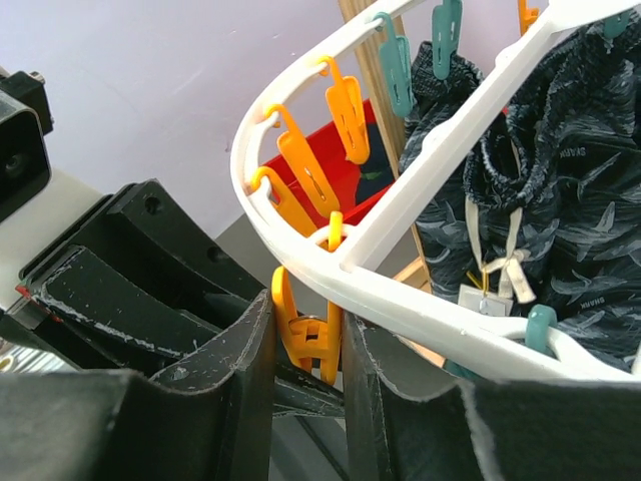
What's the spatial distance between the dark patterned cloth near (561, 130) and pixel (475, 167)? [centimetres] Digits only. 7.2
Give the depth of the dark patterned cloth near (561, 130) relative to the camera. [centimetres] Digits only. 31.7
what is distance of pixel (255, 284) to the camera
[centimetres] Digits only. 16.7
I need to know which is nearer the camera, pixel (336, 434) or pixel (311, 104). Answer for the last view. pixel (336, 434)
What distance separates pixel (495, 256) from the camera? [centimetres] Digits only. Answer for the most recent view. 39.6
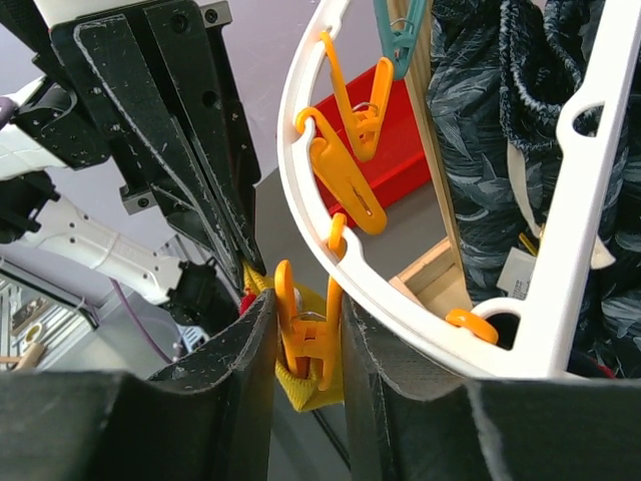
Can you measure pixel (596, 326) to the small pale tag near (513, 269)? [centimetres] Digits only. 9.6
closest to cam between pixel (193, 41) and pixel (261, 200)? pixel (193, 41)
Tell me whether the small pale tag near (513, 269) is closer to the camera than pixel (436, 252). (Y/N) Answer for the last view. Y
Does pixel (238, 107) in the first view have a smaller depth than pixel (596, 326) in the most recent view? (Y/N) N
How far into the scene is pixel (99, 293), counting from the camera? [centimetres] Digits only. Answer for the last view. 87.3
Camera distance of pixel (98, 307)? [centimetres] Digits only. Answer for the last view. 88.1
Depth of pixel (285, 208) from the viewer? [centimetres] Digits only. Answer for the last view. 79.6
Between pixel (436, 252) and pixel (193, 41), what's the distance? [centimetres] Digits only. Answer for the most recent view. 43.1
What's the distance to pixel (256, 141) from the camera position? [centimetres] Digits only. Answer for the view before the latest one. 19.2
